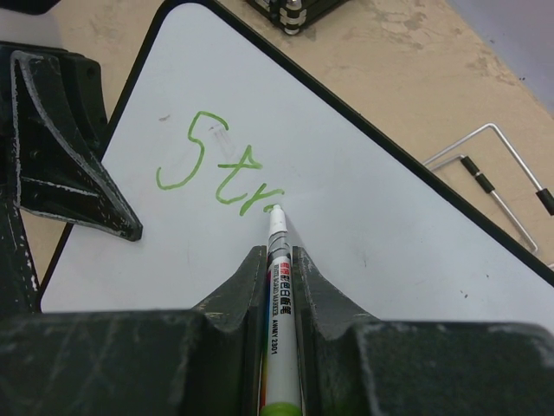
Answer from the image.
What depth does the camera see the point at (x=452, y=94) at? 49.2 centimetres.
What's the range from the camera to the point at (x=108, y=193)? 21.8 centimetres.
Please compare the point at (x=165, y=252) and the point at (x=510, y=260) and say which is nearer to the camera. The point at (x=510, y=260).
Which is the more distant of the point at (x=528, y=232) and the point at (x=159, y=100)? The point at (x=528, y=232).
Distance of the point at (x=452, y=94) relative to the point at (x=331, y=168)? 41.5 centimetres.
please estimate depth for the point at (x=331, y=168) 17.6 centimetres.
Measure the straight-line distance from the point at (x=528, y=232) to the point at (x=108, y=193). 46.3 centimetres.
